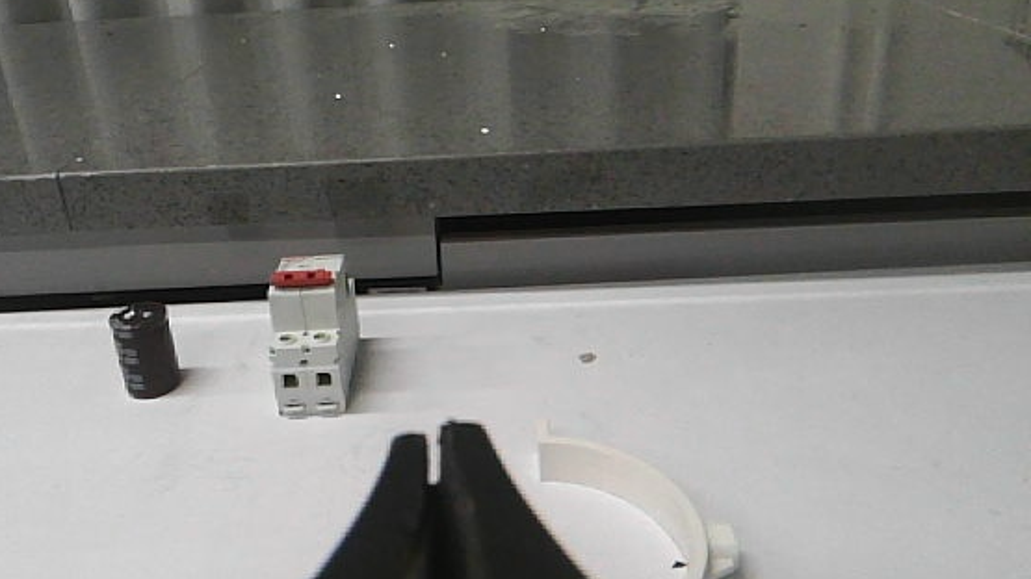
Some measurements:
Width-wise, the small black cylinder comes in at 2.9 centimetres.
In real life, the small black cylinder is about 5.1 centimetres long.
